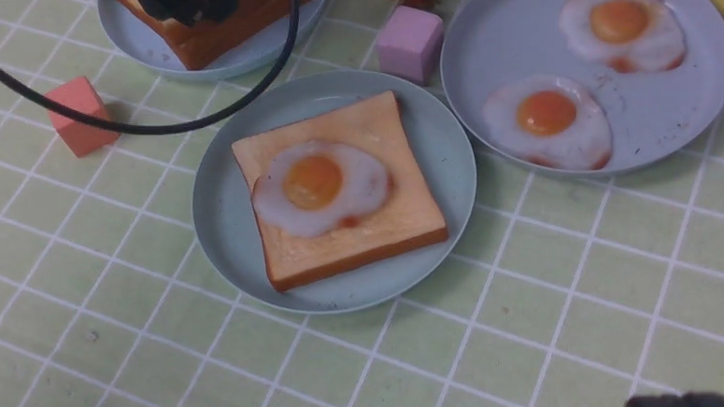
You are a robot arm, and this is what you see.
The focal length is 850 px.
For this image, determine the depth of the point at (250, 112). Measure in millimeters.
Roughly 599 millimeters.
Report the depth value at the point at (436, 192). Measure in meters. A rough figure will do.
Depth: 0.56 meters.
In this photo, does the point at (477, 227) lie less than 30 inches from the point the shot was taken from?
Yes.
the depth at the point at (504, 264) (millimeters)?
It's about 524 millimeters away.
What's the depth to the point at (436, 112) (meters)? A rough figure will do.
The depth is 0.58 meters.
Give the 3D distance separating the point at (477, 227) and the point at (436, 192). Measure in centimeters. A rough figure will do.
approx 4 centimeters
